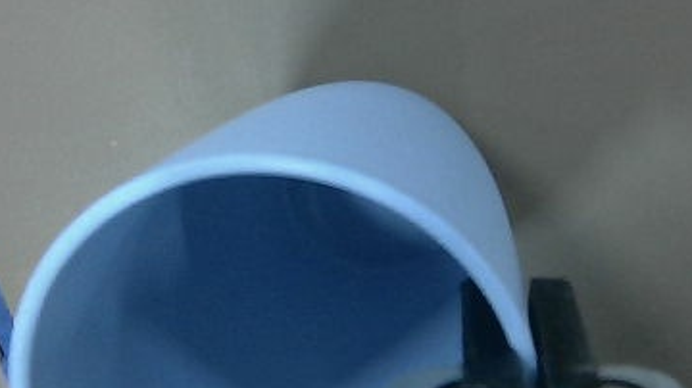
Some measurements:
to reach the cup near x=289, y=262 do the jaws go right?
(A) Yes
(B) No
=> (B)
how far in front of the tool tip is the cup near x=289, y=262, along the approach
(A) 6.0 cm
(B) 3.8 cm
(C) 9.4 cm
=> (A)
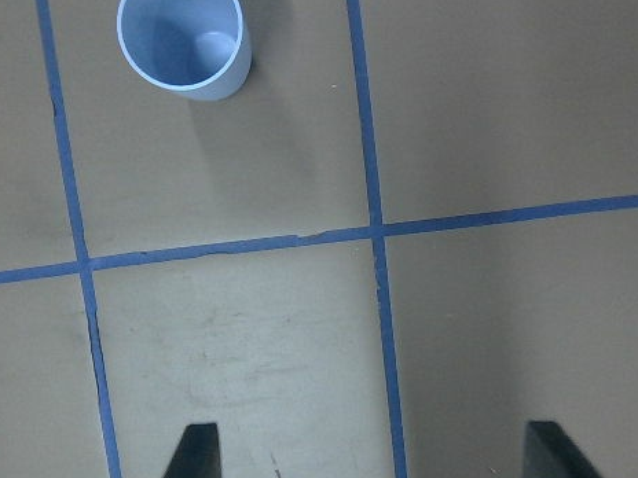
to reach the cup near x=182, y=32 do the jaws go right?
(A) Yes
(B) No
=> (B)
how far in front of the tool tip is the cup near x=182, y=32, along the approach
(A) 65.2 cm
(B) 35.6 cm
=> (B)
